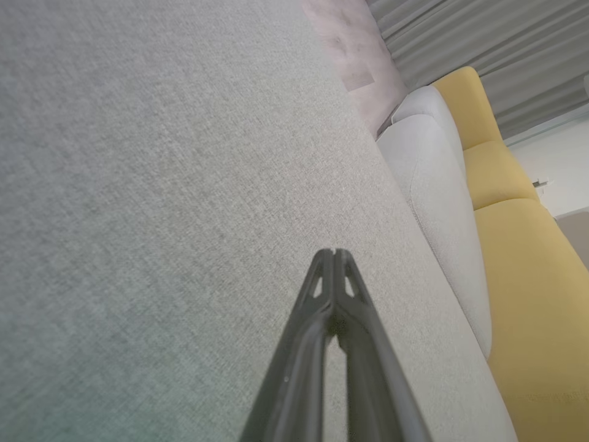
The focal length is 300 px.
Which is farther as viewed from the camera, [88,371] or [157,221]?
[157,221]

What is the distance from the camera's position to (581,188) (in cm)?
163.5

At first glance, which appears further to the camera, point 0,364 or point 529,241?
point 529,241

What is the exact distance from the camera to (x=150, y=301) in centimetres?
12.0

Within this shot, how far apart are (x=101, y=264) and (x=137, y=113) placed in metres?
0.069

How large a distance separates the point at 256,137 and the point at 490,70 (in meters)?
3.748

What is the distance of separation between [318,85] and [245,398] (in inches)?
10.92

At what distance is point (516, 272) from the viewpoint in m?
0.988

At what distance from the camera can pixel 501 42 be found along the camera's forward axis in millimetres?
2778

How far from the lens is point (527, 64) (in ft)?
9.027

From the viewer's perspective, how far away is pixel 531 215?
1242mm

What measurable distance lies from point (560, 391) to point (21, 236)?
0.979m

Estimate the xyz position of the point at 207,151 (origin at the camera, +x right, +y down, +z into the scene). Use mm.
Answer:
(-44, -35, 160)

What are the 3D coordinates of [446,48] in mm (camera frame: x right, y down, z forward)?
(1602, -1832, 3013)

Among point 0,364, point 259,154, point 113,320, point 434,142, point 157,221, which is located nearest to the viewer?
point 0,364

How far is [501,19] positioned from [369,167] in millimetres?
3622

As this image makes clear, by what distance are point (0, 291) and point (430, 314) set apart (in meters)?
0.324

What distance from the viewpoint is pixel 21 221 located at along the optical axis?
0.102 metres

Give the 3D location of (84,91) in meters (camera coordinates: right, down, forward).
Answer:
(-0.083, -0.051, 0.128)

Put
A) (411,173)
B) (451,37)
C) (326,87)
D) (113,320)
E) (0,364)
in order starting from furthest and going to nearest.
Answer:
(451,37) > (411,173) > (326,87) > (113,320) > (0,364)

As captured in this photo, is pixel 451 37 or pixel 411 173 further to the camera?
pixel 451 37

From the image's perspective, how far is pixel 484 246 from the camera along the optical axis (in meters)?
1.231

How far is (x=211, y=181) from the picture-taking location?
15.6cm
